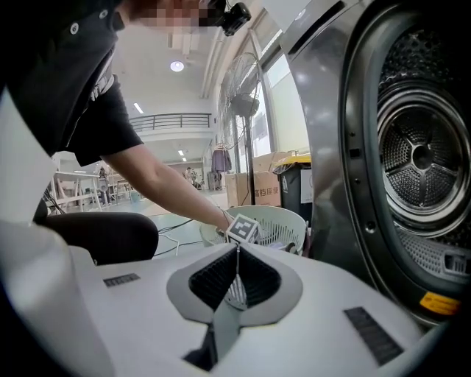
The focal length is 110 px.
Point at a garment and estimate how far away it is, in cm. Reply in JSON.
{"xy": [221, 163], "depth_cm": 334.8}
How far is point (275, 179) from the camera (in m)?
1.172
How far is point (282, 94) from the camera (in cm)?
135.9
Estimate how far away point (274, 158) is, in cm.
114.6
